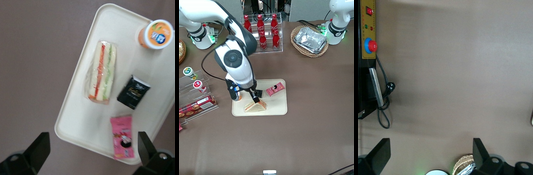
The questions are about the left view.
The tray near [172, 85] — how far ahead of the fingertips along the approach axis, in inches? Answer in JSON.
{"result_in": 9.3}
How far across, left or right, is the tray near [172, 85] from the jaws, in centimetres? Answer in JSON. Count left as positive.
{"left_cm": -18.5}
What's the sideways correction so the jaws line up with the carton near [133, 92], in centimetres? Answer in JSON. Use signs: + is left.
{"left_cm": -8.0}
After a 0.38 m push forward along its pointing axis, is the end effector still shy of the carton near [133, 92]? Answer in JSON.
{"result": false}
